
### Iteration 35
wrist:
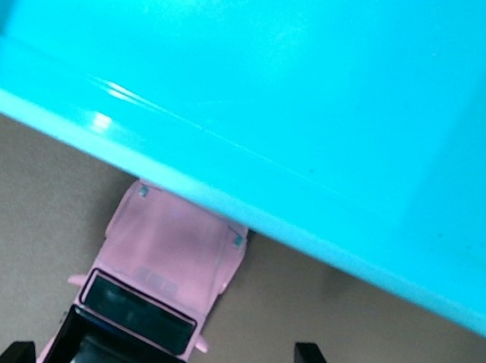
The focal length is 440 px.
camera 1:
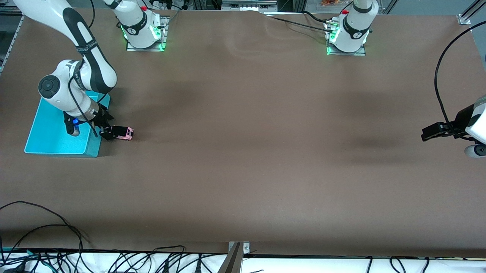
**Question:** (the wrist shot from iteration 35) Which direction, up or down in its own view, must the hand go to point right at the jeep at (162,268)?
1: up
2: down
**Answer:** 1: up


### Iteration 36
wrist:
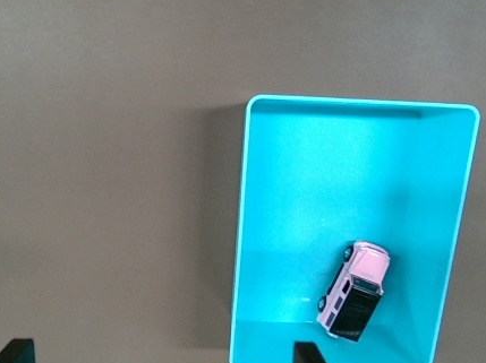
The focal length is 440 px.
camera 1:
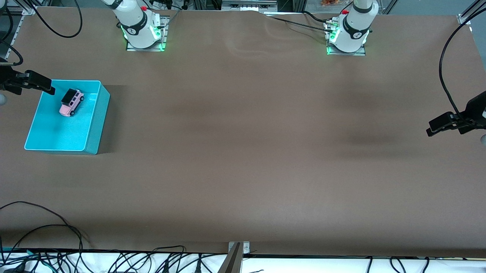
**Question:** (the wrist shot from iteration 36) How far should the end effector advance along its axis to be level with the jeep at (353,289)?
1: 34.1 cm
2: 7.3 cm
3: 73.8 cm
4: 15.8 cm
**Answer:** 1: 34.1 cm

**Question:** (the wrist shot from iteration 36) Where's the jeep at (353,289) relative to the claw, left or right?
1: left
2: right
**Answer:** 2: right

